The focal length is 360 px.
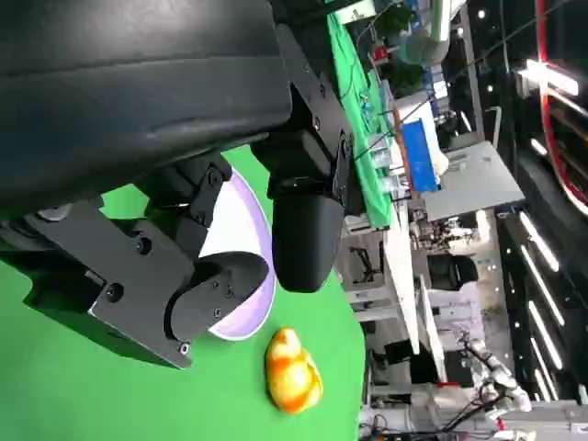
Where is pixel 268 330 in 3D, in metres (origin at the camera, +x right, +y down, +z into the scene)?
(-0.039, 0.141, 0.470)

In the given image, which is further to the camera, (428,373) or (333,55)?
(428,373)

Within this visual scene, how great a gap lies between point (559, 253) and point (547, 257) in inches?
4.66

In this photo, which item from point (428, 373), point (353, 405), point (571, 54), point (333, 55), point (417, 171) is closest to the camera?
point (353, 405)

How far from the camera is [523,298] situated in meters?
3.646

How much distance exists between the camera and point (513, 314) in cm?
366.2

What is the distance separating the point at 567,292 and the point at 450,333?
2.023m

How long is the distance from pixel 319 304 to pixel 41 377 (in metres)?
0.482

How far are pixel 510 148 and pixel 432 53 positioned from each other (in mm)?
3643

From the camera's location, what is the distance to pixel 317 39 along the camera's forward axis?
86.8 cm

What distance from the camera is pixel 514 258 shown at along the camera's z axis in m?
3.771

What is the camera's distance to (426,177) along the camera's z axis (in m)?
1.119

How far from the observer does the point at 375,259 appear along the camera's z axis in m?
3.786

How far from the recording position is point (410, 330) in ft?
4.468

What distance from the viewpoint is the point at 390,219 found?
1201 millimetres

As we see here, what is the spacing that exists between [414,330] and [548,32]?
4.152 m

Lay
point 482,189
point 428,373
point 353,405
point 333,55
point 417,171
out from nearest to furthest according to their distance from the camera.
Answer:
point 353,405
point 333,55
point 417,171
point 482,189
point 428,373

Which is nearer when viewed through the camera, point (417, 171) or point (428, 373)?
point (417, 171)

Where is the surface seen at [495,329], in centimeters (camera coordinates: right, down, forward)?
(198.7, 109.1, 362.7)

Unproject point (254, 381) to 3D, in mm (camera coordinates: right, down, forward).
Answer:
(-51, 183, 412)

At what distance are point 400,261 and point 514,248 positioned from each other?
3.052m

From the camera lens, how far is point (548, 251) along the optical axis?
140.96 inches

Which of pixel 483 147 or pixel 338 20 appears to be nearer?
pixel 338 20
